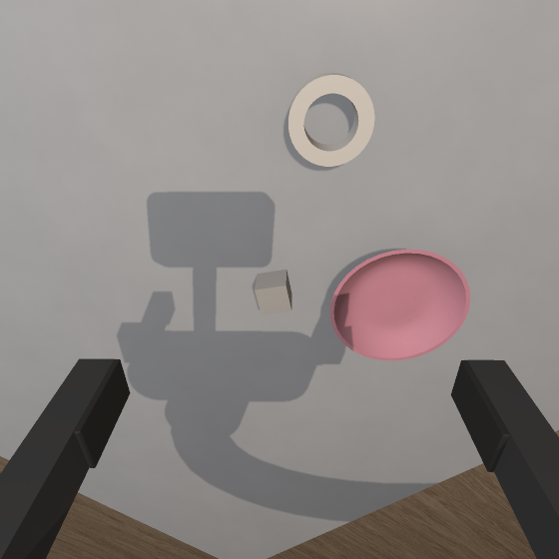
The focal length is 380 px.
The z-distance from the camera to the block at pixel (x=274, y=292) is 28 centimeters.
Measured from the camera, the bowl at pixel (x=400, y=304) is 31 centimeters away.
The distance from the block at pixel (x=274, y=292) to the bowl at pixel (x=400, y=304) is 11 centimeters.
